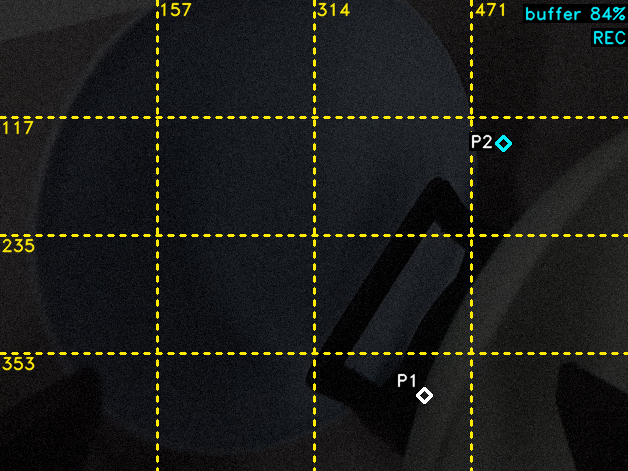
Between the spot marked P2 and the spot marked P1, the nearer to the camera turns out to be the spot marked P1.
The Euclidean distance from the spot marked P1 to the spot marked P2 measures 24.1 cm.
